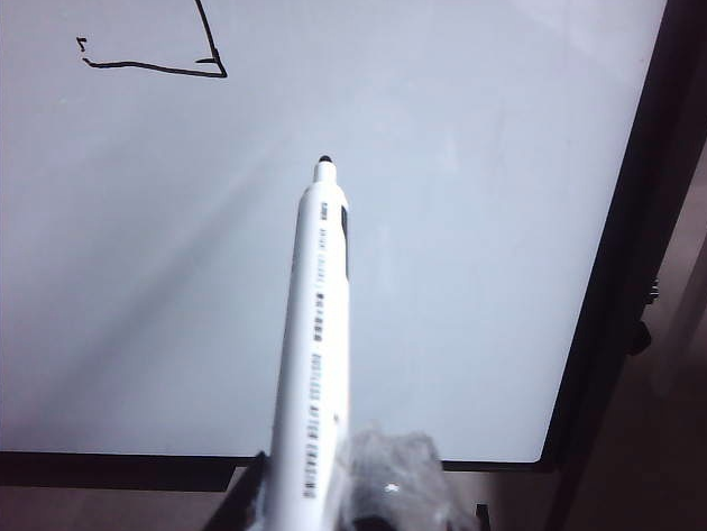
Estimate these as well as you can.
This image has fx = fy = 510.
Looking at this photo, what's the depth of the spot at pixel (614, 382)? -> Somewhere near 413 mm.
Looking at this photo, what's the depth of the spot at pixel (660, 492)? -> Somewhere near 1216 mm.
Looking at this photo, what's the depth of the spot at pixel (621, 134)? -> Somewhere near 303 mm.
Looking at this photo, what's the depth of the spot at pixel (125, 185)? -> Somewhere near 341 mm.
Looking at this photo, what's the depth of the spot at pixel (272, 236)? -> Somewhere near 365 mm.
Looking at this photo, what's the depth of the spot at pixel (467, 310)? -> Somewhere near 399 mm.
